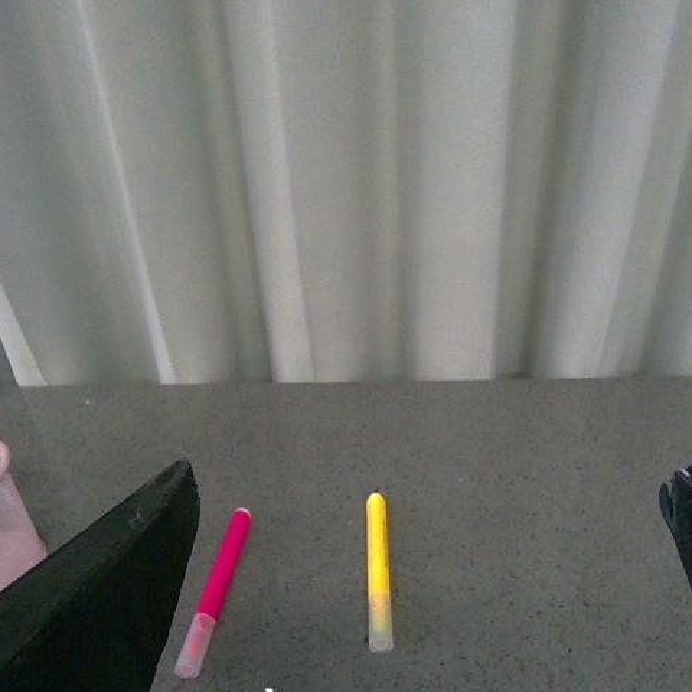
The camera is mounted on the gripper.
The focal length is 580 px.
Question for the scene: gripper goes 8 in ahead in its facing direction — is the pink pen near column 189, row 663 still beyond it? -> no
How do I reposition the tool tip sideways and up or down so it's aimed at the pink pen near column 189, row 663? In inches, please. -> left 4.9 in; down 10.6 in
